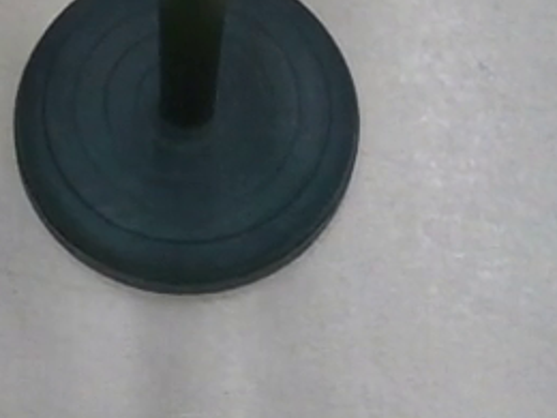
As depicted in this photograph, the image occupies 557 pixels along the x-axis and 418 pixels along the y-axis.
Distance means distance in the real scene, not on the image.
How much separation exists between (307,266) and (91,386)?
7.8cm

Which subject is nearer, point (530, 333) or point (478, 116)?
point (530, 333)

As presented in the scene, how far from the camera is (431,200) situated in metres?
0.311

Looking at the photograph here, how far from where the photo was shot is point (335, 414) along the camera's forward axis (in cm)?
28.3

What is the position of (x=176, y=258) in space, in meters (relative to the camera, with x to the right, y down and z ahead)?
(-0.031, 0.015, 0.280)

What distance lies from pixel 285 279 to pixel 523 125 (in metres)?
0.096

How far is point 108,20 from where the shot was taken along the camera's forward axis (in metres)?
0.305

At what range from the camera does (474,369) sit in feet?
0.964

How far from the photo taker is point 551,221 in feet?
1.031

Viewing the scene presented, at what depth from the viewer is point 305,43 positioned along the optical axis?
0.312 m

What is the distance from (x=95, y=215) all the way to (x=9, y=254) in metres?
0.032

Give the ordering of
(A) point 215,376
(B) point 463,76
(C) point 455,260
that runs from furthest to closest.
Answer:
1. (B) point 463,76
2. (C) point 455,260
3. (A) point 215,376

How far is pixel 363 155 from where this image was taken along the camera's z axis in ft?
1.029

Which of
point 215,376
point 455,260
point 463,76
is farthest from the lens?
point 463,76

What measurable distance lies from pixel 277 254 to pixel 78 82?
0.083 meters

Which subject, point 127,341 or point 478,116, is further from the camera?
point 478,116

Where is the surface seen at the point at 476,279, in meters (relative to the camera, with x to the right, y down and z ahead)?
(0.061, 0.023, 0.304)

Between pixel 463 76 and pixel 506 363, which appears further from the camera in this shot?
pixel 463 76

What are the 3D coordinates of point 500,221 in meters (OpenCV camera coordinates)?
(0.070, 0.005, 0.312)

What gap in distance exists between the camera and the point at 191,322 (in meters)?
0.287

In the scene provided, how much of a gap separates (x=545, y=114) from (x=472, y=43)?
3.4cm

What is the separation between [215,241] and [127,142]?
0.136ft

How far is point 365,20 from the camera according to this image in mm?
331
